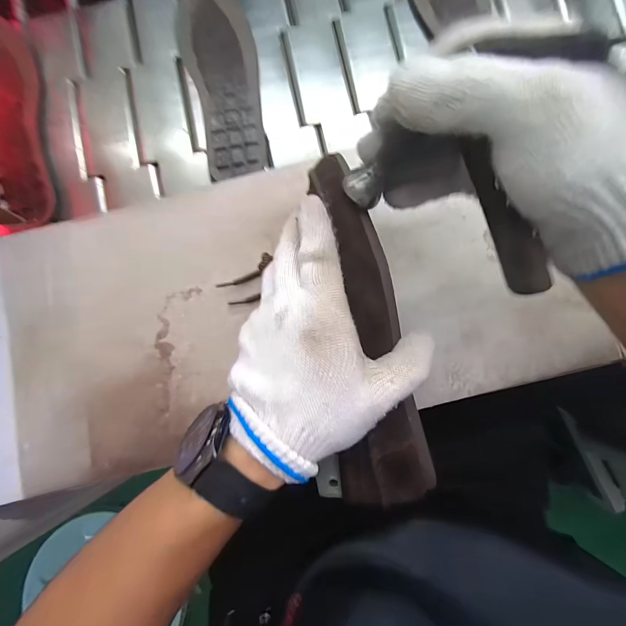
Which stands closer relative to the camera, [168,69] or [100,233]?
[100,233]

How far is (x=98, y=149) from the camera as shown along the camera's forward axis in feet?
1.303

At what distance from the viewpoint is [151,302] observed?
12.33 inches

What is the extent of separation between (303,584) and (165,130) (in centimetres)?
52.1

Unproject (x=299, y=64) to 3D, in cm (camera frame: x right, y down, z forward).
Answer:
(-1.5, -29.2, 38.8)

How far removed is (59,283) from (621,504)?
126.2cm

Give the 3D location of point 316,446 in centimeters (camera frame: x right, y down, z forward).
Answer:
(0.2, 7.7, 19.1)

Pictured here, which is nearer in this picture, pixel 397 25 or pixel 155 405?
pixel 155 405

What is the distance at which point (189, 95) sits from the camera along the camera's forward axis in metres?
0.390

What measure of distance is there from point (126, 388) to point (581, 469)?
3.624 feet

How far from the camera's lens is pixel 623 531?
62.3 centimetres

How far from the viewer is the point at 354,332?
7.79 inches

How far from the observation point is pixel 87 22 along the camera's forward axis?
0.416 meters

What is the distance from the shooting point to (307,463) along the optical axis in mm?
190

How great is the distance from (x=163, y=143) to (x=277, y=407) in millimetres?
357

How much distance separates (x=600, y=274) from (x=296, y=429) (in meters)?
0.185

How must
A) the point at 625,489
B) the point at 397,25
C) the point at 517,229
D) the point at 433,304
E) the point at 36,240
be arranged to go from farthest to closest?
the point at 625,489
the point at 397,25
the point at 36,240
the point at 433,304
the point at 517,229

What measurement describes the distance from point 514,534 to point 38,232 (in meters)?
0.626

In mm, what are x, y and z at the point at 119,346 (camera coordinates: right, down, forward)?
(-177, 30, 311)

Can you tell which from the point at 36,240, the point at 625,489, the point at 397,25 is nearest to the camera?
the point at 36,240

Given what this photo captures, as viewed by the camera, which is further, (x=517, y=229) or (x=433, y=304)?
(x=433, y=304)

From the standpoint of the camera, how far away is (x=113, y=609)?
0.616 feet

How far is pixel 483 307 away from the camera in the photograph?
0.945 ft
